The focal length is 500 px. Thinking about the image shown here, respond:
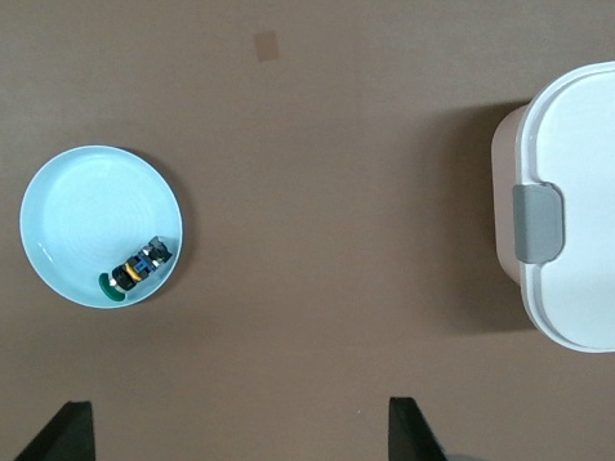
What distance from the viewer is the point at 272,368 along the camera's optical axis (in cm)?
59.5

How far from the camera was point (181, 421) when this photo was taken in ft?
1.986

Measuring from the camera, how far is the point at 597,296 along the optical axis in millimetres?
421

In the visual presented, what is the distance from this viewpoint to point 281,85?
21.17 inches

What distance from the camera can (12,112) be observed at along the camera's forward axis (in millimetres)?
538

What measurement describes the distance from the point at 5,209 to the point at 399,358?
0.491m

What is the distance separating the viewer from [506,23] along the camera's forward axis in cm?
53.0

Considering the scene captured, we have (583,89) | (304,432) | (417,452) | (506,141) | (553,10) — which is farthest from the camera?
(304,432)

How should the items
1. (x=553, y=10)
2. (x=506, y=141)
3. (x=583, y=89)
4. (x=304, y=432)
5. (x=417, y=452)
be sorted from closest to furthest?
(x=417, y=452), (x=583, y=89), (x=506, y=141), (x=553, y=10), (x=304, y=432)

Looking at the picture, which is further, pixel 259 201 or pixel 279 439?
pixel 279 439

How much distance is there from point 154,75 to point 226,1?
11.1cm

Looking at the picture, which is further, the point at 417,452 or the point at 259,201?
the point at 259,201

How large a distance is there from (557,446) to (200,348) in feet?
1.444

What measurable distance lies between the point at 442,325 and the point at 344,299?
11.7 cm

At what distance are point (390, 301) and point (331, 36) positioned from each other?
301 millimetres

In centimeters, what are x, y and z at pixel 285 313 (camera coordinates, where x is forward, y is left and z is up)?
(58.3, 2.6, -9.6)

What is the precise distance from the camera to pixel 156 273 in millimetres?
557

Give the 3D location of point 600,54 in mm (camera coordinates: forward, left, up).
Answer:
(537, -307, 185)

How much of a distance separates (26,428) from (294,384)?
34.2cm

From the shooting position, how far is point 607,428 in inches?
24.06

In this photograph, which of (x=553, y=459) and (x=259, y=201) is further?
(x=553, y=459)

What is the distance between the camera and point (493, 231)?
0.569m

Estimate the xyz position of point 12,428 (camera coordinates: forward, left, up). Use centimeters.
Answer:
(60.5, 37.0, -24.8)
